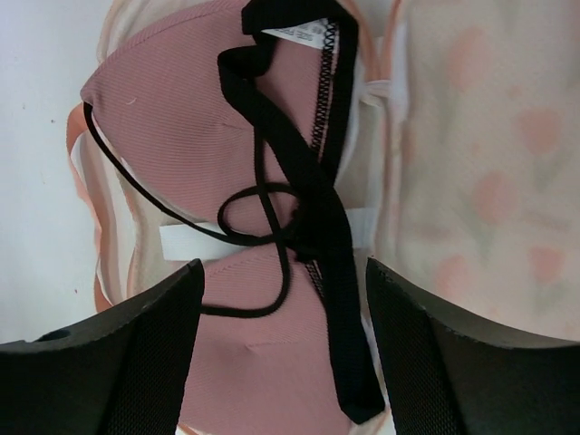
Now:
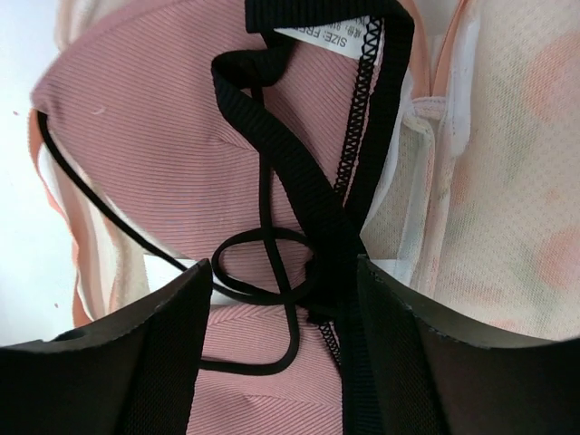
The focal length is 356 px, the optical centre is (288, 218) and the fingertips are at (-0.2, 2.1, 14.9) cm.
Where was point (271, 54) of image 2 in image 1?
[260, 49]
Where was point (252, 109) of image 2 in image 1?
[247, 90]
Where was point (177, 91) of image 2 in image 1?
[191, 85]
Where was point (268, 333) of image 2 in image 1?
[265, 274]
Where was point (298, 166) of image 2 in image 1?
[283, 133]
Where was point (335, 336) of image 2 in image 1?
[319, 273]
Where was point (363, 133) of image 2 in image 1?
[329, 104]
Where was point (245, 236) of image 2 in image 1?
[243, 193]
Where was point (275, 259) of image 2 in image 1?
[269, 209]
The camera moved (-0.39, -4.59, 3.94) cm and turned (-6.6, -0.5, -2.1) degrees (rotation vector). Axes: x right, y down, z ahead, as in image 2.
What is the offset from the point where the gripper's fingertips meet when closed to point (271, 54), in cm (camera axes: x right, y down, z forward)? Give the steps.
Same point in image 1: (260, 49)
Lens distortion: small
Without the rotation = (260, 49) rotated by (6.6, 0.5, 2.1) degrees = (269, -5)
Shift in y = -5 - 54 = -59 px
Pixels from centre = -5 - 218 = -223 px
Depth = (focal length * move down - pixels from centre * move ahead) / shift = (356 * (-4.59) - (-223) * 3.94) / (-59) = (-1634.04 - (-878.62)) / (-59) = -755.42 / (-59) = 12.8 cm
Right of the camera = (x - centre x) * depth / focal length = (271 - 288) * 12.8 / 356 = -0.6 cm
Down from the camera = (y - centre y) * depth / focal length = (54 - 218) * 12.8 / 356 = -5.9 cm
From the fingertips = (right, down, depth) - fingertips = (-0.6, -5.9, 12.8) - (-0.2, 2.1, 14.9) = (-0.4, -8.0, -2.1) cm
Between the fingers? no
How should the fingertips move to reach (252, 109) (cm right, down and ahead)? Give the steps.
Same point in image 1: (247, 90)
Lens distortion: small
Without the rotation = (247, 90) rotated by (6.6, 0.5, 2.1) degrees = (254, 40)
Shift in y = 40 - 109 = -69 px
Pixels from centre = 40 - 218 = -178 px
Depth = (focal length * move down - pixels from centre * move ahead) / shift = (356 * (-4.59) - (-178) * 3.94) / (-69) = (-1634.04 - (-701.32)) / (-69) = -932.72 / (-69) = 13.5 cm
Right of the camera = (x - centre x) * depth / focal length = (252 - 288) * 13.5 / 356 = -1.4 cm
Down from the camera = (y - centre y) * depth / focal length = (109 - 218) * 13.5 / 356 = -4.1 cm
From the fingertips = (right, down, depth) - fingertips = (-1.4, -4.1, 13.5) - (-0.2, 2.1, 14.9) = (-1.2, -6.2, -1.4) cm
Between the fingers? no
